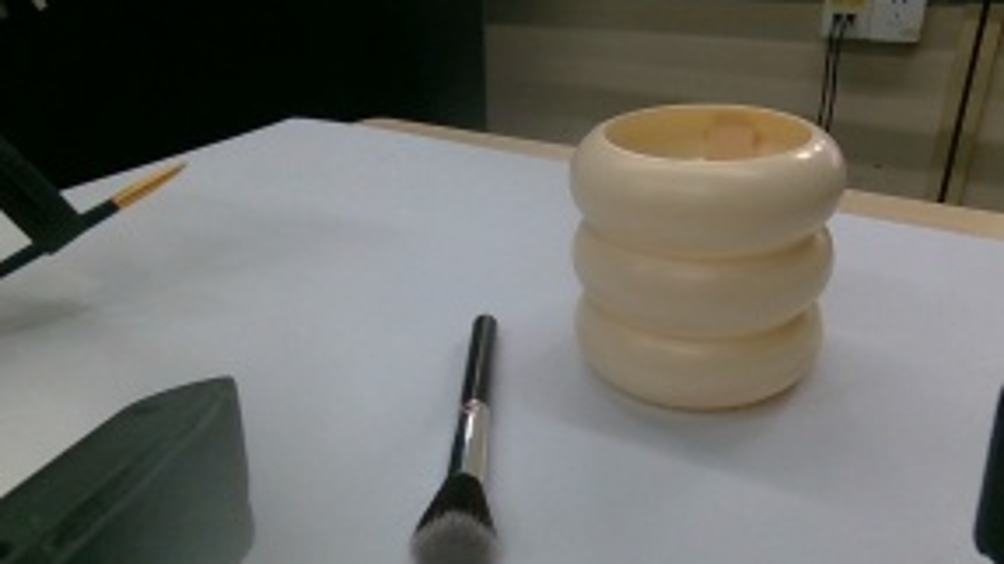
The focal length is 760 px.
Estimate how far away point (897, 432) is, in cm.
28.5
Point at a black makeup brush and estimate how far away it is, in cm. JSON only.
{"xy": [456, 537], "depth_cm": 23.5}
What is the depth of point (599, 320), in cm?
30.5
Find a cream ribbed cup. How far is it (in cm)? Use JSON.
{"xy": [708, 183], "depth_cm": 25.1}
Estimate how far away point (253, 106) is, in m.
1.22
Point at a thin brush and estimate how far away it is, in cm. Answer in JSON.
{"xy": [8, 264], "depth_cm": 37.8}
